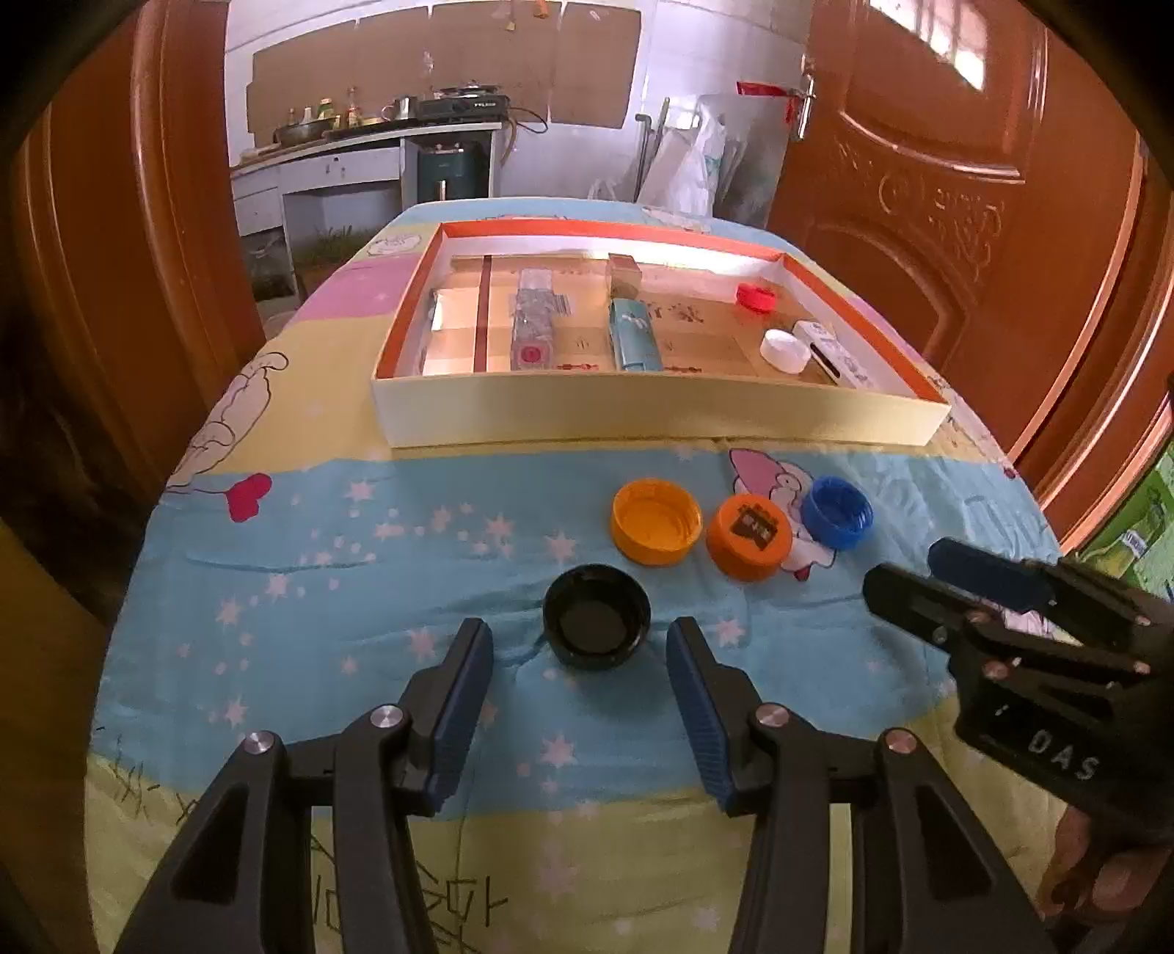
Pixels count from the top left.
In a depth map from this camera where larger values mean farther, would the red cap at (756, 298) have a larger value than the yellow-orange cap at (654, 520)?
Answer: yes
If the camera pans right, does the blue cap at (837, 512) leave the frame later or earlier than whatever is at the centre right now?
Answer: later
If the blue cap at (837, 512) is the target, which direction of camera turn would correct the aim, right or left?
Answer: right
If the image were mirrored left to right before planning, on which side, right or left, would the white cap at (784, 349) appear?
Answer: left
